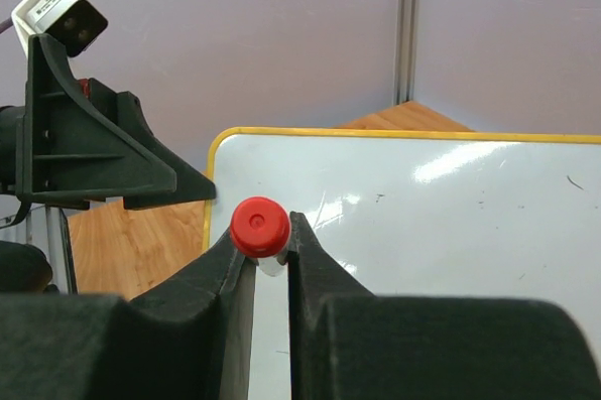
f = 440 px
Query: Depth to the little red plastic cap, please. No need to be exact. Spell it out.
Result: Eleven centimetres
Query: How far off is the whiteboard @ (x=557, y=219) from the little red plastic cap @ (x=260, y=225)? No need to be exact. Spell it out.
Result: Twenty-seven centimetres
